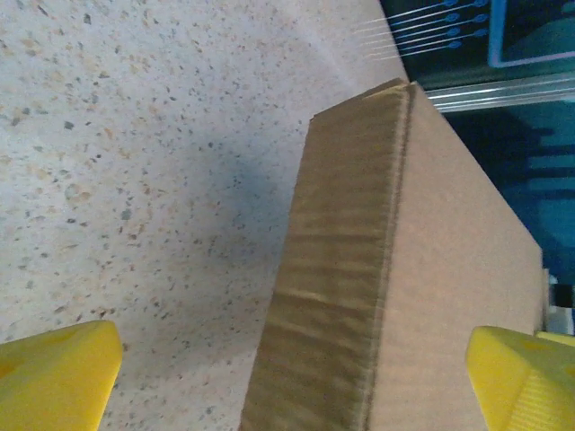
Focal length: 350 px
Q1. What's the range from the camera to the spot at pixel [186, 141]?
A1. 17.1 centimeters

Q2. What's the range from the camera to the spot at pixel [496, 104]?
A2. 71.3 centimeters

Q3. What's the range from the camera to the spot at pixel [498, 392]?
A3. 7.8 centimeters

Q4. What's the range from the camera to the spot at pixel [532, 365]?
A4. 6.8 centimeters

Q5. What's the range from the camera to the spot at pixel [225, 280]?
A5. 19.9 centimeters

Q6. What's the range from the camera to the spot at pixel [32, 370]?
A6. 6.5 centimeters

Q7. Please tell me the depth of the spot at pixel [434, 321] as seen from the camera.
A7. 14.4 centimeters

